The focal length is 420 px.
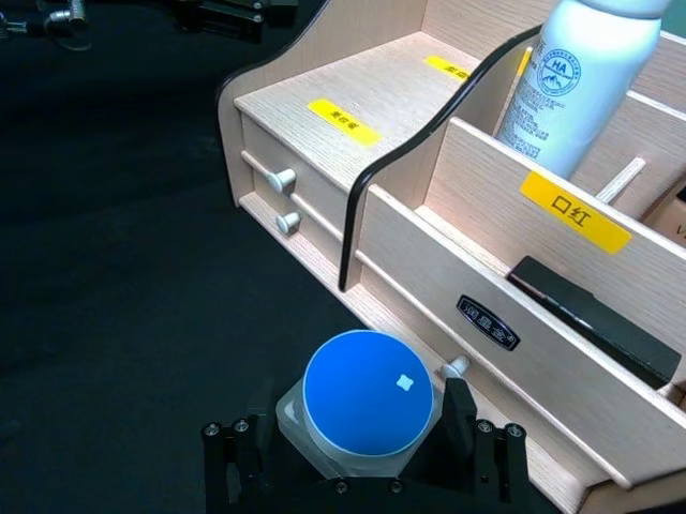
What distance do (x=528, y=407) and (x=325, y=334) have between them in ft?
0.370

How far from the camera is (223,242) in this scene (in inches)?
11.29

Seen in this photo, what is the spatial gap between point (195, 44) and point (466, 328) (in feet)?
1.433

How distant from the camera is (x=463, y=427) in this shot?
0.138m

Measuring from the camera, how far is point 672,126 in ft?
0.635

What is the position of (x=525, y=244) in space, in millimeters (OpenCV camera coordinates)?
(94, -6, 214)

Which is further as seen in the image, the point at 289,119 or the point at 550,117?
the point at 289,119

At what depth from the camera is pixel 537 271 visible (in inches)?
8.07

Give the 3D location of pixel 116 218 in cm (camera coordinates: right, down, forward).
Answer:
(-15.7, -2.7, 29.4)

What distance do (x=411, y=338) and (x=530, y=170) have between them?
4.36 inches

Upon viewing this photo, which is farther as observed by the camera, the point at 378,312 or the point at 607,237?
the point at 378,312

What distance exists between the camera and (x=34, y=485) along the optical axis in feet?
0.632

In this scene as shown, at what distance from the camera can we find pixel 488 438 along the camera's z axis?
13.1 centimetres

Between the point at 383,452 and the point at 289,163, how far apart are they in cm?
15.8

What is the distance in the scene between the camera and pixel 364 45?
0.296 m

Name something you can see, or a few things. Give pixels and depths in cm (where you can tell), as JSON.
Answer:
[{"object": "round blue lid", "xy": [367, 392], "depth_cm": 17.3}, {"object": "tiered storage box", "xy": [323, 138], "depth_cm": 23.1}, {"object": "white cap", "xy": [624, 4]}, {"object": "slim black stick", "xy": [590, 321], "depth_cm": 18.8}]

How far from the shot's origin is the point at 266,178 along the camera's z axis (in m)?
0.278

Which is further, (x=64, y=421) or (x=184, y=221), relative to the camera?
(x=184, y=221)
